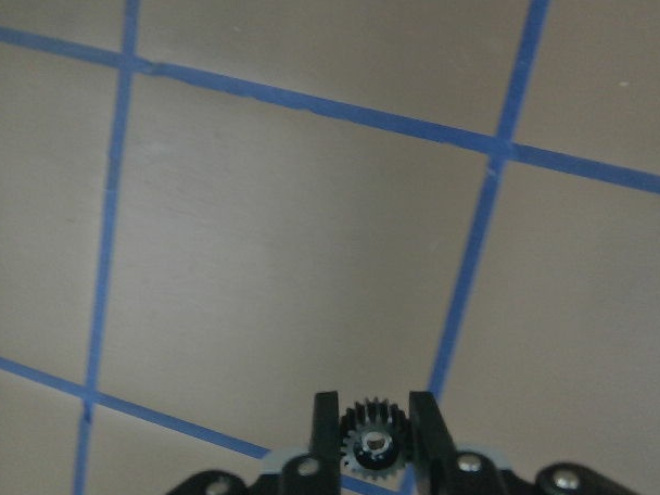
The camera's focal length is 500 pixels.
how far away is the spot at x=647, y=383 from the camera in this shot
Around 11.7 inches

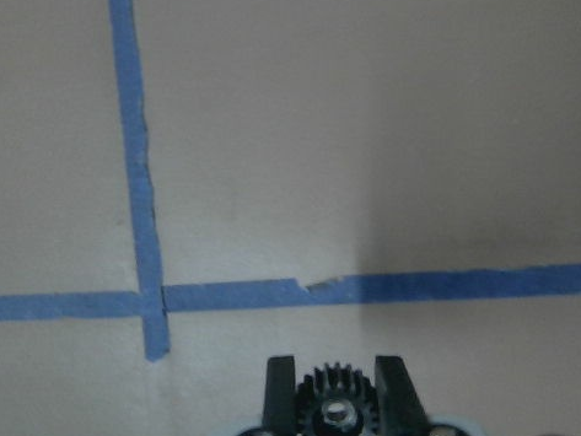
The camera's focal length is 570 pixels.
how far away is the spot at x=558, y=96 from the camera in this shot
Around 7.1 inches

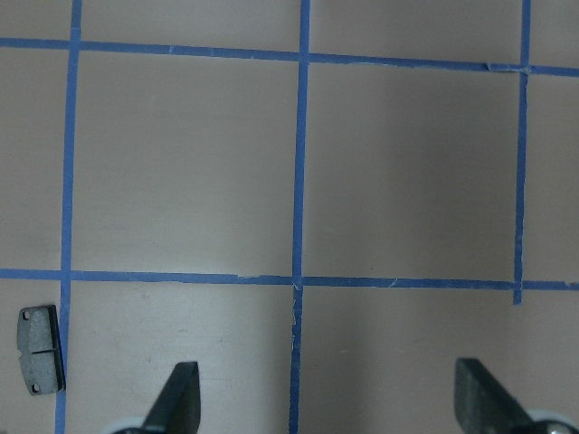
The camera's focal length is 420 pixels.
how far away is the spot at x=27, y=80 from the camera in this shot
Around 17.1 inches

